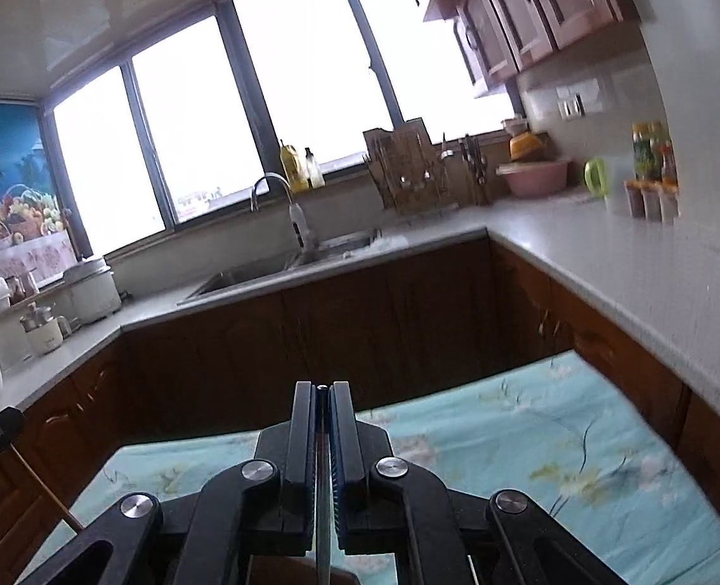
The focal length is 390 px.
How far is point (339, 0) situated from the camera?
159.4 centimetres

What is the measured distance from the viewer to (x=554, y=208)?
1.15 metres

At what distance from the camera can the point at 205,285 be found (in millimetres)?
1627

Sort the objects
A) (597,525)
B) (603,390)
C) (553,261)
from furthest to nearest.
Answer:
(553,261), (603,390), (597,525)

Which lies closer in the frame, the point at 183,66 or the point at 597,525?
the point at 597,525

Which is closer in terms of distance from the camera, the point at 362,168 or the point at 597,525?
the point at 597,525

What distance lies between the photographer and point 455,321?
136.2 centimetres

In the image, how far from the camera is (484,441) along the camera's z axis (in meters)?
0.38

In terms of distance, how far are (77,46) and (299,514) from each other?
2344 mm

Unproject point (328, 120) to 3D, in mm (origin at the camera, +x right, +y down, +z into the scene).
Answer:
(-141, -868, 1834)

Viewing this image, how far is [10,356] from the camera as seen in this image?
1.13 metres

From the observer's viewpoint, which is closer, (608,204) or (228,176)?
(608,204)

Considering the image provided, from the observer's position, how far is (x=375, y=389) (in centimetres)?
145.1

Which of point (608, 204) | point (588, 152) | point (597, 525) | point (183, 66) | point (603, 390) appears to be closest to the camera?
point (597, 525)

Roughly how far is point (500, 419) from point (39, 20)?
2096 mm

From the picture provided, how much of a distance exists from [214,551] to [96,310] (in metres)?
1.92

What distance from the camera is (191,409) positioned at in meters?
1.49

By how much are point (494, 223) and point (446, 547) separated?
1.23 metres

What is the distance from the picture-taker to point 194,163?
186.0 centimetres

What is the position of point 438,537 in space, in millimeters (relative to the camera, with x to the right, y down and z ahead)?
(16, 46, 62)

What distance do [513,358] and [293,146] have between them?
134.6 cm

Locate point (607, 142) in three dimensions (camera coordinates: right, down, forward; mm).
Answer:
(945, -550, 1174)

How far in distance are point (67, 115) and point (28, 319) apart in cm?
135.3
